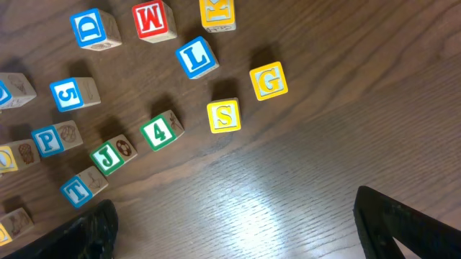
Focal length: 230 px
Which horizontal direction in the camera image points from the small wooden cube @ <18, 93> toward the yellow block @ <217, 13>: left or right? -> Right.
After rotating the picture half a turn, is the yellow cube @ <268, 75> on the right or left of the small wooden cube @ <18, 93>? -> Left.
